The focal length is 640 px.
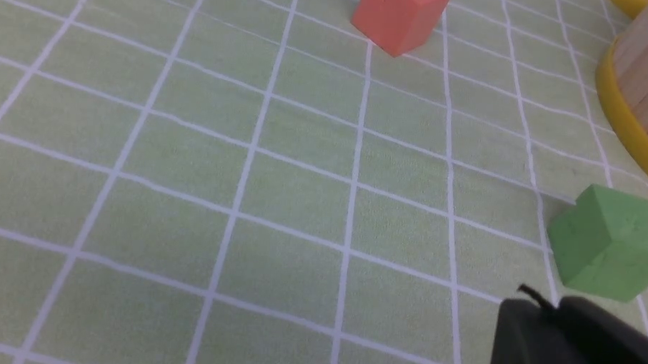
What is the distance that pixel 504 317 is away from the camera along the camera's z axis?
0.364 feet

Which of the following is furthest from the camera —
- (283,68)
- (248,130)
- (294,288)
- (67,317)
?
(283,68)

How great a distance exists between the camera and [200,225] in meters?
0.240

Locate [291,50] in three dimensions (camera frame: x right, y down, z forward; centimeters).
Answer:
(-1.7, -6.9, 33.5)

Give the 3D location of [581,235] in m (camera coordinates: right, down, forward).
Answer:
(0.113, 0.023, 0.290)

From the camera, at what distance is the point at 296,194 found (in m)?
0.269

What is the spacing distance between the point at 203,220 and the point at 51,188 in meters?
0.055

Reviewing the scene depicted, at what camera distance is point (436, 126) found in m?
0.337

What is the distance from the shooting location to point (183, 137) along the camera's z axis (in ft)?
0.874

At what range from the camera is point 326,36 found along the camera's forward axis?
0.357 meters

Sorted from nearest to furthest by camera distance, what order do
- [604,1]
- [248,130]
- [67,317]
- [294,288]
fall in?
1. [67,317]
2. [294,288]
3. [248,130]
4. [604,1]

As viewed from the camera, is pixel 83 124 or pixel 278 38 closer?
pixel 83 124

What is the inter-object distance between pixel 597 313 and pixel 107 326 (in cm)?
14.8

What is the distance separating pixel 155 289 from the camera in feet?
0.705

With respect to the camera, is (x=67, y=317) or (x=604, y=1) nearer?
(x=67, y=317)

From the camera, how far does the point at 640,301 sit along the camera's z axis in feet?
1.001

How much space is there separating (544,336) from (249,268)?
15.0cm

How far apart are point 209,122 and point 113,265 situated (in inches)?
3.36

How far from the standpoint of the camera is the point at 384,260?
0.262 m

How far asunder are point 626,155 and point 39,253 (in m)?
0.325

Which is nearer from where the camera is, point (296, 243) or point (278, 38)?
point (296, 243)

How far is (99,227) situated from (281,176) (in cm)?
8.0

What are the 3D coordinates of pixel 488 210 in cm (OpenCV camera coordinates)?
(7.7, 1.4, 30.7)
